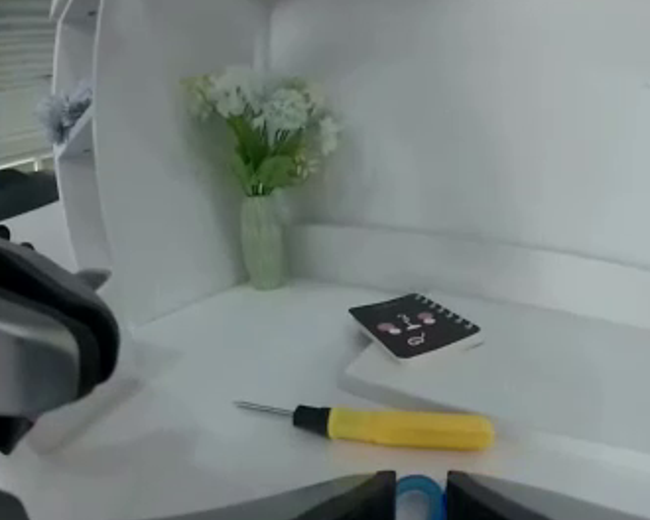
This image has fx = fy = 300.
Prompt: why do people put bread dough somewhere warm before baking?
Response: Warmth helps the yeast work faster so the dough rises.

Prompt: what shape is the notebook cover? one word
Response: Rectangular

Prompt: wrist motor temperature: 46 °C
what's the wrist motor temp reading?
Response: The wrist motor temperature is 46 °C.

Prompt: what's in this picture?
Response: A yellow-handled screwdriver and a small black spiral notebook are on a white surface, with a vase of white flowers behind them and robot gripper parts at the edges.

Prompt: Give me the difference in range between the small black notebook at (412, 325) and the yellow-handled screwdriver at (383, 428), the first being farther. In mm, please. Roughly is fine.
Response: Relative to the camera, the small black notebook at (412, 325) is deeper than the yellow-handled screwdriver at (383, 428) by 96 mm.

